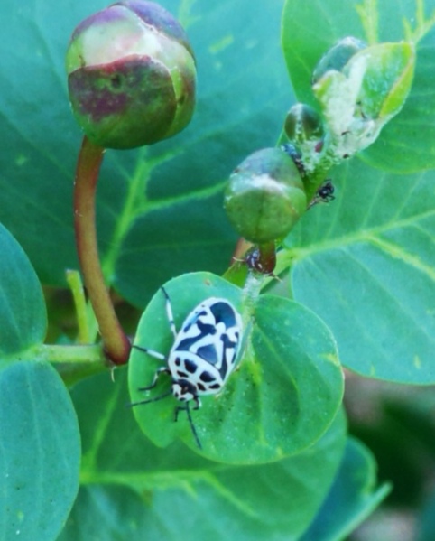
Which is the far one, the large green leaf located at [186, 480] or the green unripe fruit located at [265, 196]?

The large green leaf.

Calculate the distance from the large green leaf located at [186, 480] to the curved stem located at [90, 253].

3.4 centimeters.

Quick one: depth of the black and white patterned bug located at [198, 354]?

11.0 centimeters.

